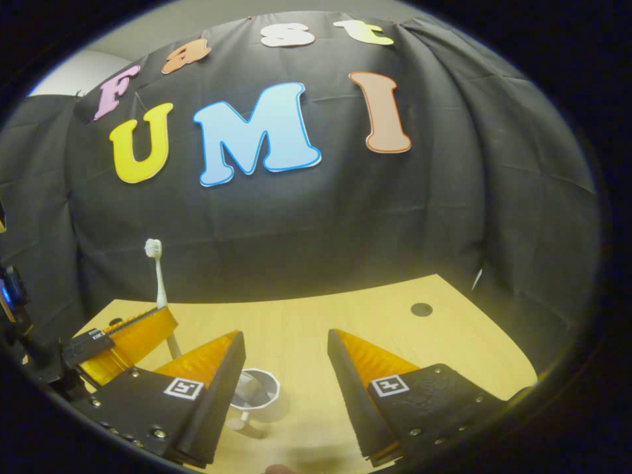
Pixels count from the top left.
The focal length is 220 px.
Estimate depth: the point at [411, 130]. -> 501 millimeters
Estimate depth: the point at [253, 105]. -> 484 millimeters
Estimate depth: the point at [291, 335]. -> 395 millimeters
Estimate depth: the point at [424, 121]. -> 494 millimeters
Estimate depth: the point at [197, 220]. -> 559 millimeters
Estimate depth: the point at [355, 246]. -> 589 millimeters
